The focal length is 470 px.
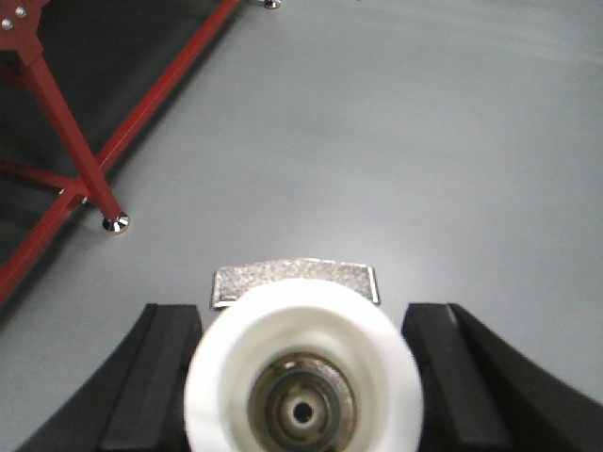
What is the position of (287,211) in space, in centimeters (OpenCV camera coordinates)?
(-4.1, 0.3, 146.4)

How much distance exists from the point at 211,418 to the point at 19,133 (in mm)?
1697

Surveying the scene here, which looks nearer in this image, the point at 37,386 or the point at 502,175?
the point at 37,386

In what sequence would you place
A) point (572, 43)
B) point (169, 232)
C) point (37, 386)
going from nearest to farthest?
point (37, 386), point (169, 232), point (572, 43)

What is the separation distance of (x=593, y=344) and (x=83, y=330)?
133.3cm

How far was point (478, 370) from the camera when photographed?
111mm

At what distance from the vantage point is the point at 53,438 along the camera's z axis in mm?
88

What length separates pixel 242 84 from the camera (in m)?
1.814

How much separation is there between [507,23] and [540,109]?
0.523 m

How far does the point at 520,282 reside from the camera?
1338 mm

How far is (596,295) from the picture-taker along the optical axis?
1.322 meters

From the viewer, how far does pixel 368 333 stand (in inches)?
4.58

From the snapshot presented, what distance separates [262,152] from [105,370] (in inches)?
60.09

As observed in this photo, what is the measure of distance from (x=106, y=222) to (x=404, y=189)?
0.943 meters

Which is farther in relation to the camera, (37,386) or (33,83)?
(37,386)

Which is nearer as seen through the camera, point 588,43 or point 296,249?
point 296,249

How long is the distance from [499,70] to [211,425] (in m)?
2.058

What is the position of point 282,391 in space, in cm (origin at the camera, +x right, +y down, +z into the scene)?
(-0.5, 4.6, 11.8)

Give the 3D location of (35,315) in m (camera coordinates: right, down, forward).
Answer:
(-0.697, 0.277, 1.235)

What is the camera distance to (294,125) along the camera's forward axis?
66.67 inches

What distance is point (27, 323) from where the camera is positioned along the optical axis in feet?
4.016

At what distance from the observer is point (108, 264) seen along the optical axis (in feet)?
4.382

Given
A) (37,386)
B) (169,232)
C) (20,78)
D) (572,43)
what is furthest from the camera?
(572,43)
